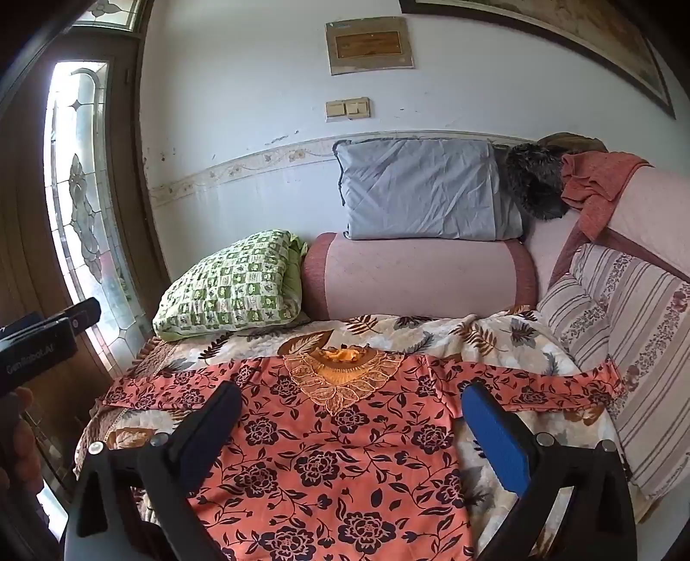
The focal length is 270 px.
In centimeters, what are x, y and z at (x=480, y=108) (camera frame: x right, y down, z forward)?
(50.9, -76.4, 72.8)

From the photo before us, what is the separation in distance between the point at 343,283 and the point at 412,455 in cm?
56.2

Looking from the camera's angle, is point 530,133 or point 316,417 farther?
point 530,133

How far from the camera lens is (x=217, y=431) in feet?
0.28

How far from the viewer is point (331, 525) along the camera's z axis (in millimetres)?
286

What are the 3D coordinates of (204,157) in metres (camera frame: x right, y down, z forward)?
(-0.674, -0.682, 0.954)

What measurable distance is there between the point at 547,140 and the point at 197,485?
1.14 m

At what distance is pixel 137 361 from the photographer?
2.122 ft

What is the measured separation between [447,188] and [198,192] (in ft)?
3.58

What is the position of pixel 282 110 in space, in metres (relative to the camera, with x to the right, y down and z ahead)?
(-0.274, -0.786, 0.839)

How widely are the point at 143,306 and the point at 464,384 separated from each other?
4.525 ft

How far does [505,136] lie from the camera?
75.4cm

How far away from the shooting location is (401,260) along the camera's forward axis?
81.2 cm

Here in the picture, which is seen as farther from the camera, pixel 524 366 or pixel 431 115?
pixel 431 115

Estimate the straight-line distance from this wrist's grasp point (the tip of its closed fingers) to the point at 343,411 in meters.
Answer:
0.41

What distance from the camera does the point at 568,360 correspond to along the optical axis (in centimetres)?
48.6

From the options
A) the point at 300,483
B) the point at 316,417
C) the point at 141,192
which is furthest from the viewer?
the point at 141,192

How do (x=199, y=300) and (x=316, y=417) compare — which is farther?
(x=199, y=300)

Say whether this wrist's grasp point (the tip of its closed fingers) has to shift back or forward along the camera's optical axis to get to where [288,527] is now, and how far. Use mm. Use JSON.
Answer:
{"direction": "forward", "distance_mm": 151}

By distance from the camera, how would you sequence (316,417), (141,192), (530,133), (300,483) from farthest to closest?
(141,192) → (530,133) → (316,417) → (300,483)

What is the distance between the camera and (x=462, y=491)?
0.31 metres

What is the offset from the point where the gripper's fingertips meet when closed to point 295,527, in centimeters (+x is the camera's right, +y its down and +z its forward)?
(-8.1, 29.2, 15.1)

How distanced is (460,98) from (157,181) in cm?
147.4

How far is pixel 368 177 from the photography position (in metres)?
0.83

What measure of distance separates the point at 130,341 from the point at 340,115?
1356 mm

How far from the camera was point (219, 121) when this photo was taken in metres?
0.87

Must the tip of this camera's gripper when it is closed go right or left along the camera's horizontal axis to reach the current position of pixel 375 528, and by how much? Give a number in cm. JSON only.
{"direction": "right", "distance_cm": 3.6}
